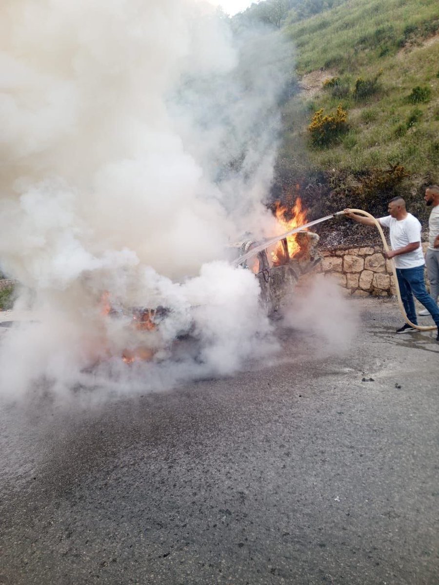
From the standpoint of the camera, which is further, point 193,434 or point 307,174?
point 307,174

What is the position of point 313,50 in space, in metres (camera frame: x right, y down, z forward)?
(5.27, -13.60, 18.64)

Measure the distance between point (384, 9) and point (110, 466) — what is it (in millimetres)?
24972

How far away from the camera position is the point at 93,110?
5453mm

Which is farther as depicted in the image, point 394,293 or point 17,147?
point 394,293

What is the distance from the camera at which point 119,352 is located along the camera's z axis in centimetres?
473

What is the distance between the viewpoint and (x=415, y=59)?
13.4m

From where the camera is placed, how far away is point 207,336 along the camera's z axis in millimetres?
4602

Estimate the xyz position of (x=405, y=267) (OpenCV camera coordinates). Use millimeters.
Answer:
(2486, -337, 4445)

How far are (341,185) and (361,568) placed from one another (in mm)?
9534

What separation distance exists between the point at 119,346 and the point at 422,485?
3.73 m

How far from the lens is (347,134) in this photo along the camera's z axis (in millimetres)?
11789

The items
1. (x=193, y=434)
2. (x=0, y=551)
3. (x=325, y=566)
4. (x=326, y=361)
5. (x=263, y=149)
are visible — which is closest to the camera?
(x=325, y=566)

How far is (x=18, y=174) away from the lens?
195 inches

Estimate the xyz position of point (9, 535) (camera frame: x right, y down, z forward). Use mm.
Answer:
(-1423, 1641, 2244)

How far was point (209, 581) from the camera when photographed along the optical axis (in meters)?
1.73

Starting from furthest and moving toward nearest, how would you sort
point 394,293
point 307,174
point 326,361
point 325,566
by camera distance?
point 307,174 > point 394,293 > point 326,361 > point 325,566

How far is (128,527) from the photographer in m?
2.15

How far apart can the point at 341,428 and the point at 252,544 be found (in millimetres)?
1263

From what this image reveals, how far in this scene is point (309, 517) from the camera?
6.64 feet

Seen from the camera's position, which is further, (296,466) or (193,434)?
(193,434)

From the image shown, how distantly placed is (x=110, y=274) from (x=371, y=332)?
4.04 metres

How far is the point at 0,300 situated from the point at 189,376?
10.4m
